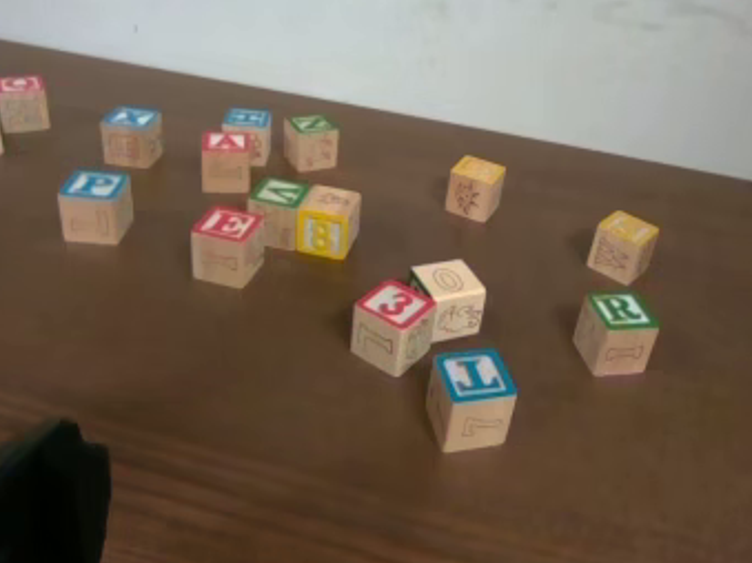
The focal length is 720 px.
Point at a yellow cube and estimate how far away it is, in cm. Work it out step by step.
Location: (329, 213)
Opposite edges: (325, 255), (331, 189)
Size in pixels = sqrt((331 - 325)**2 + (255 - 189)**2) = 66 px
True size ~ 4.0 cm
Depth = focal length * true size / size in pixels = 720 * 4.0 / 66 = 43.6 cm
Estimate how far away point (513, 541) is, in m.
0.28
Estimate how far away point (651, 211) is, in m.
0.55
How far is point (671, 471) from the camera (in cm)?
32.5
